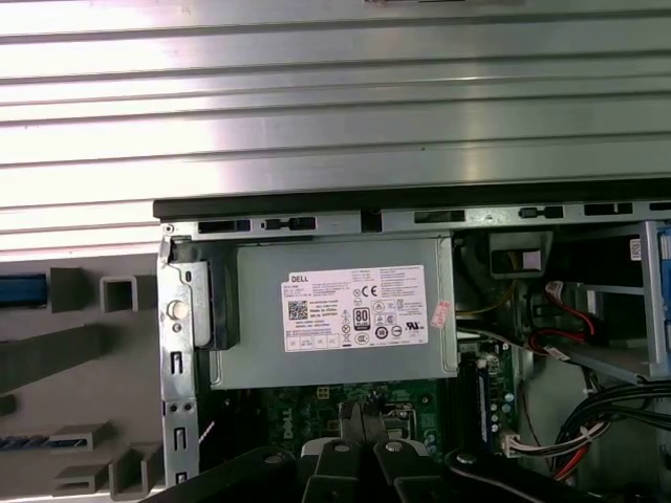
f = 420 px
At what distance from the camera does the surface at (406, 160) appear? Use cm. 38.5 cm.
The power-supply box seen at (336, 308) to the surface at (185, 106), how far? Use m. 0.269 m.
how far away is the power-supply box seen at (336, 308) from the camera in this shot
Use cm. 22.3 cm.
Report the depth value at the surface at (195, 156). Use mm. 381 mm.
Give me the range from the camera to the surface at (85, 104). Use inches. 14.9 in.
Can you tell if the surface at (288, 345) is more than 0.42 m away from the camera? No.
